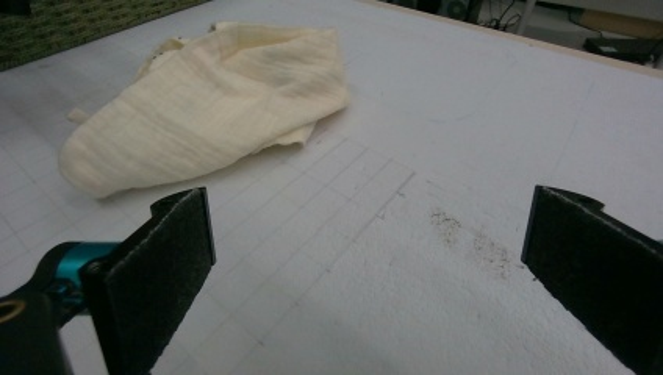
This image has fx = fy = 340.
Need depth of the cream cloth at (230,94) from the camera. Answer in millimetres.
238 millimetres

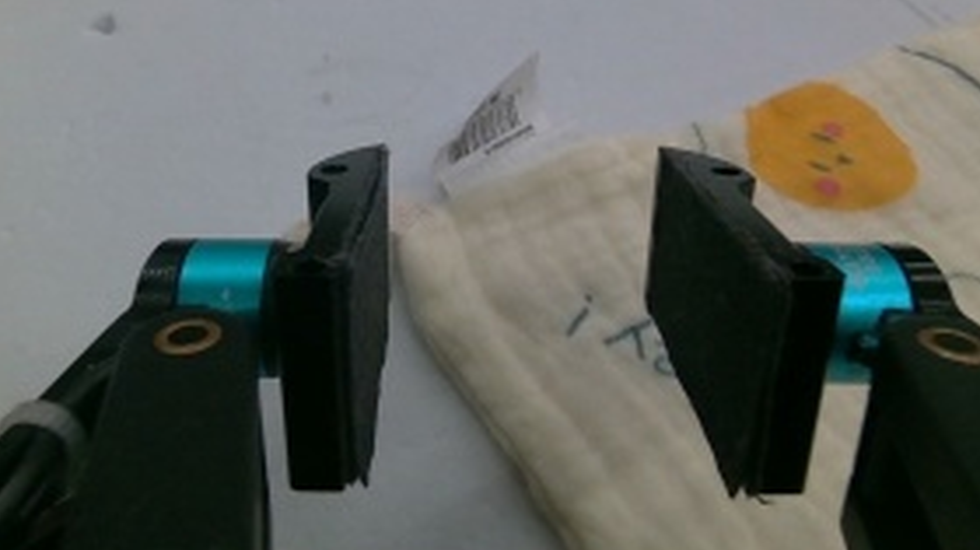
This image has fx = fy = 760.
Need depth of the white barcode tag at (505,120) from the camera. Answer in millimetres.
169 millimetres

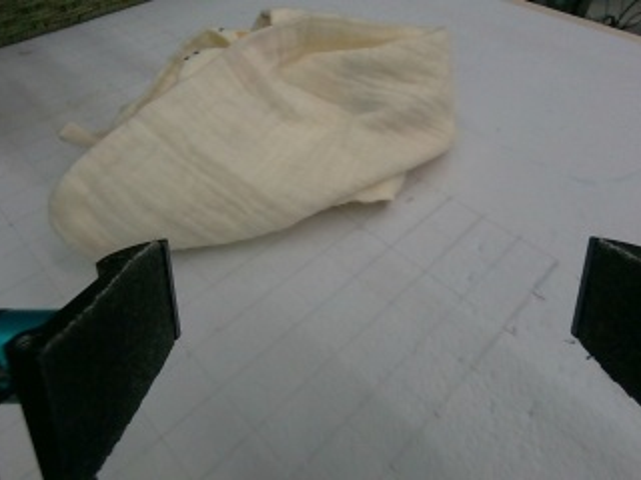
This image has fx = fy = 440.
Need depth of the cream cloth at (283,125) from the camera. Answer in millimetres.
205 millimetres

